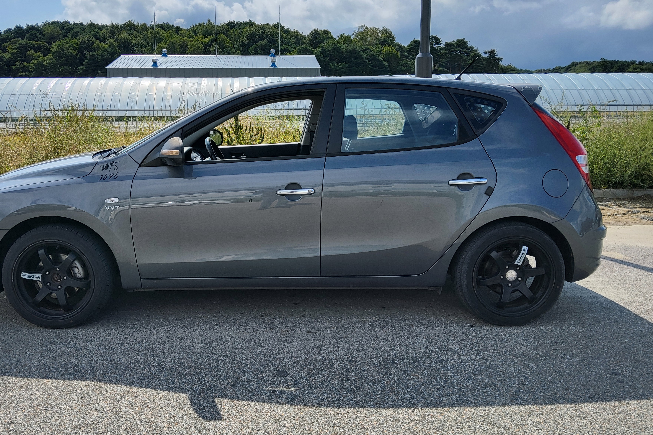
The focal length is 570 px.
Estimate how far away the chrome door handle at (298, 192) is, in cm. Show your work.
Endpoints: (276, 192), (314, 191)
Actual size ~ 21.4 cm
Apparent size = sqrt((314 - 276)**2 + (192 - 191)**2) = 38 px
Depth = focal length * actual size / apparent size = 570 * 21.4 / 38 = 321.0 cm
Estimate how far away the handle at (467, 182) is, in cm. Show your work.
Endpoints: (448, 183), (487, 180)
Actual size ~ 22.1 cm
Apparent size = sqrt((487 - 448)**2 + (183 - 180)**2) = 39 px
Depth = focal length * actual size / apparent size = 570 * 22.1 / 39 = 323.0 cm
